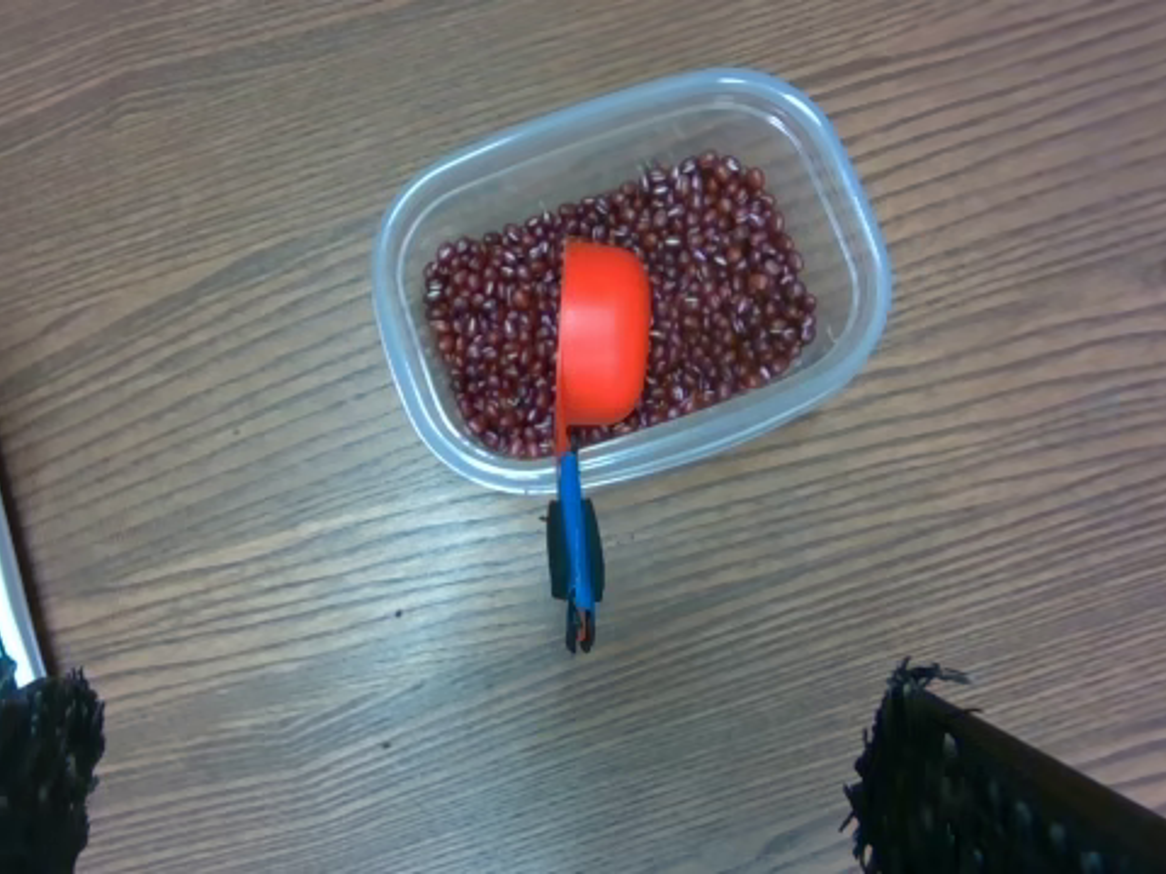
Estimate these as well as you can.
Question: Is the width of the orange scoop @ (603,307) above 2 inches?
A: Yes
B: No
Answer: B

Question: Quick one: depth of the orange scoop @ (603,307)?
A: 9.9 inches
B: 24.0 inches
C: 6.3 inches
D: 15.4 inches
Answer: A

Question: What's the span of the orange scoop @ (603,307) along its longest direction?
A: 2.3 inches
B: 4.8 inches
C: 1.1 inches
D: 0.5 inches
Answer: A

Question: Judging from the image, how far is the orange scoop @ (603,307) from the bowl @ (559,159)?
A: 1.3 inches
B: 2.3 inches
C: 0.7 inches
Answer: B

